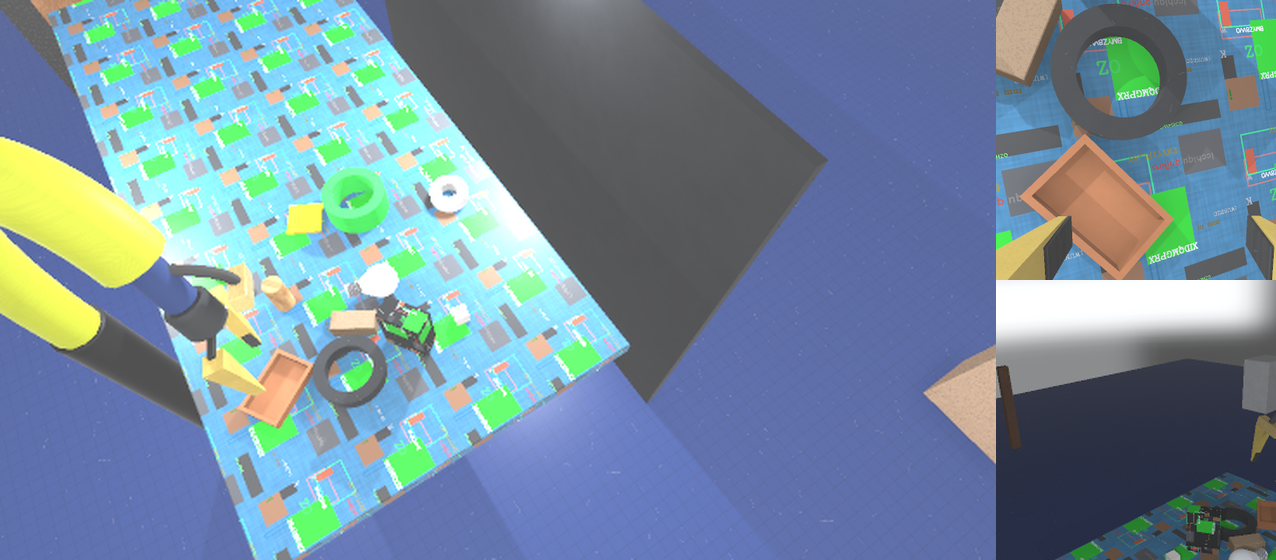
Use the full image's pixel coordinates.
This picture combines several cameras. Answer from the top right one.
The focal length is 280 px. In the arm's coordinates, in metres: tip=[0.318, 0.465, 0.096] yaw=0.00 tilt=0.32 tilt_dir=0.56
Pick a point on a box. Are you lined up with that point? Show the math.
Box: pixel (1020, 38)
Where the gripper would land: (1121, 189)
Offset right in the picture ~ -0.077 m
Offset up in the picture ~ 0.118 m
Picture right, in the arm's axes = (cos(yaw), sin(yaw)) = (cos(0.00), sin(0.00)) = (1.000, 0.000)
Picture up, in the arm's axes = (-sin(yaw), cos(yaw)) = (0.000, 1.000)
Move = offset right * picture right + offset up * picture up = -0.077 * (1.000, 0.000) + 0.118 * (0.000, 1.000) = (-0.077, 0.118) m
New position = tip + move = (0.318, 0.465) + (-0.077, 0.118) = (0.241, 0.583) m
Distance to move = sqrt((-0.077)**2 + 0.118**2) = 0.141 m
Lined up (within 0.02 m)? 0.141 >= 0.02, so no
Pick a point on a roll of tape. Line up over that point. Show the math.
Roll of tape: pixel (1132, 30)
Where the gripper would land: (1121, 189)
Offset right in the picture ~ 0.007 m
Offset up in the picture ~ 0.137 m
Picture right, in the arm's axes = (cos(yaw), sin(yaw)) = (cos(0.00), sin(0.00)) = (1.000, 0.000)
Picture up, in the arm's axes = (-sin(yaw), cos(yaw)) = (0.000, 1.000)
Move = offset right * picture right + offset up * picture up = 0.007 * (1.000, 0.000) + 0.137 * (0.000, 1.000) = (0.007, 0.137) m
New position = tip + move = (0.318, 0.465) + (0.007, 0.137) = (0.325, 0.602) m
Distance to move = sqrt(0.007**2 + 0.137**2) = 0.137 m
Lined up to begin with (within 0.02 m)? 0.137 >= 0.02, so no
